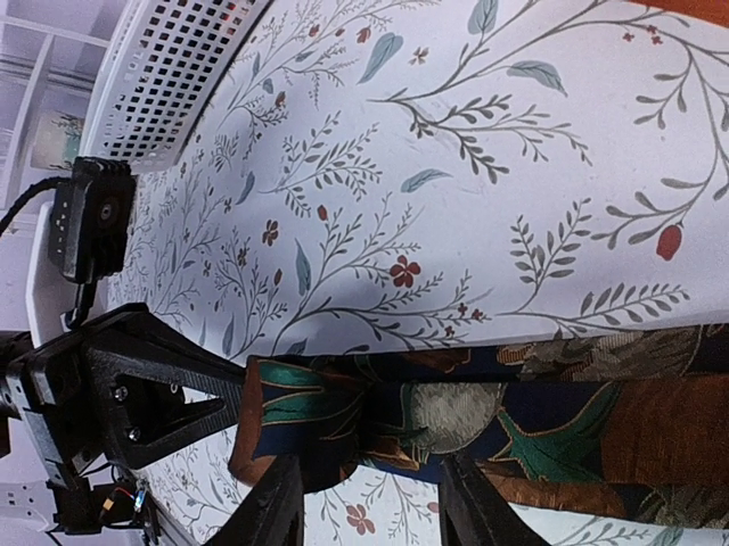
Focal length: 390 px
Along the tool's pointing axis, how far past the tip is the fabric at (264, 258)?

About 0.152 m along the axis.

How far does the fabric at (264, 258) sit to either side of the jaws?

Approximately 0.063 m left.

